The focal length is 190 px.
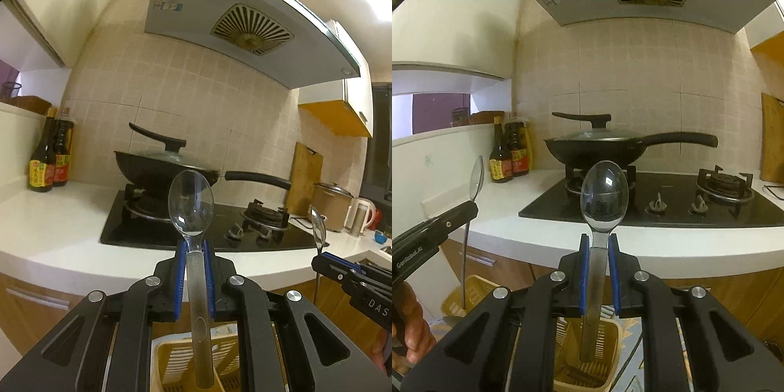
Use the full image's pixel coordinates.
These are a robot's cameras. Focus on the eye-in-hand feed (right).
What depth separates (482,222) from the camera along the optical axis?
393 mm

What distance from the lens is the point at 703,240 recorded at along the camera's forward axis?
279 millimetres

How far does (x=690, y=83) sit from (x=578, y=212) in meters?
0.737

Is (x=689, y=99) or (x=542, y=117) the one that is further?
(x=542, y=117)

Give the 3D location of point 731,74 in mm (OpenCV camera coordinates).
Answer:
(660, -578, 521)

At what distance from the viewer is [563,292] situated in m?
0.072

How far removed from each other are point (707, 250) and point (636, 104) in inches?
26.54

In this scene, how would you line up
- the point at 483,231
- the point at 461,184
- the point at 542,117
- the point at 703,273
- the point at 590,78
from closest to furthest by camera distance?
the point at 703,273, the point at 483,231, the point at 461,184, the point at 590,78, the point at 542,117

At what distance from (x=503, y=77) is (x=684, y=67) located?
2.844 ft

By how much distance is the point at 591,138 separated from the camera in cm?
41.6

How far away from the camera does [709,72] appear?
22.11 inches

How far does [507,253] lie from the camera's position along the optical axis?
0.343 meters

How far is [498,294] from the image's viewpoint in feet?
0.208

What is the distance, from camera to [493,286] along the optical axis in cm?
17.6

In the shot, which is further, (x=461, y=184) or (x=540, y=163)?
(x=540, y=163)

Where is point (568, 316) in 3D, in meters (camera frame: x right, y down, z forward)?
(-0.009, 0.050, 0.065)

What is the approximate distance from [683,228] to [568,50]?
2.920ft
